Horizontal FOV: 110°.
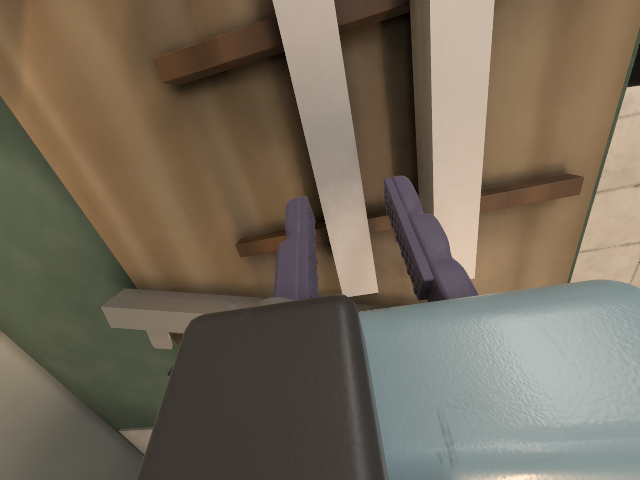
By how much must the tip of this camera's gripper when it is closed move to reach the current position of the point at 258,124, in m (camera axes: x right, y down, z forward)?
(-0.037, -0.059, 0.032)

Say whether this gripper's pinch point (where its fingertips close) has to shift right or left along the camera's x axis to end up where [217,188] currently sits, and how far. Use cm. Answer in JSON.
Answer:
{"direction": "left", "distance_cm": 7.3}

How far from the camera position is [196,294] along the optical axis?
8.42 inches

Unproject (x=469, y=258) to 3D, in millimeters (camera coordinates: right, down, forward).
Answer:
(95, 12, 143)

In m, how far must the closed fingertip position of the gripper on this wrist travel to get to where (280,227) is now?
0.069

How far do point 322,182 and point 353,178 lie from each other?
0.057 ft

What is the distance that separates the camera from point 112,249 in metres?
0.198

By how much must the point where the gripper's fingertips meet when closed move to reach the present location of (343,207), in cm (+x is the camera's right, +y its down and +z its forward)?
(1.8, -0.2, 1.5)

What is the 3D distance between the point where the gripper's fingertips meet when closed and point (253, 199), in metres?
0.073

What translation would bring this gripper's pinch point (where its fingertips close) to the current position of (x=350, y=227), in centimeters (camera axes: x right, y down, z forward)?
(2.3, 1.0, 2.0)

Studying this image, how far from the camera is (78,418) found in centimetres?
33.2

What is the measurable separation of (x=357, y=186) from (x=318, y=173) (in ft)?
0.075

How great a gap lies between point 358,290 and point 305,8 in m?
0.151

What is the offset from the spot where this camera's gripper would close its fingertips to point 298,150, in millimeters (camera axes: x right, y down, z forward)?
(-11, -44, 37)

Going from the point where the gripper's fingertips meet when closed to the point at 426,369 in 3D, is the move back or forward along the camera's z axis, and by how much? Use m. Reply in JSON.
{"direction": "back", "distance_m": 0.072}

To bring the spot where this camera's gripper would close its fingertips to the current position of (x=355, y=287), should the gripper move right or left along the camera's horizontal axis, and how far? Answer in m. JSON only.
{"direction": "right", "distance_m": 0.029}

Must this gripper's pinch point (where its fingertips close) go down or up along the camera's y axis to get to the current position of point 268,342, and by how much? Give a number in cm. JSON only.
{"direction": "down", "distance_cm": 3.3}

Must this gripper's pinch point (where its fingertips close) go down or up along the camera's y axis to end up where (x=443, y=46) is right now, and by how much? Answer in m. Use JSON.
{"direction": "up", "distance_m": 0.067}

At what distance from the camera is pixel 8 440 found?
268mm

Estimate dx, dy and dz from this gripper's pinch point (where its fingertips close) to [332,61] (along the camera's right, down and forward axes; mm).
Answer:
(10, -64, -15)
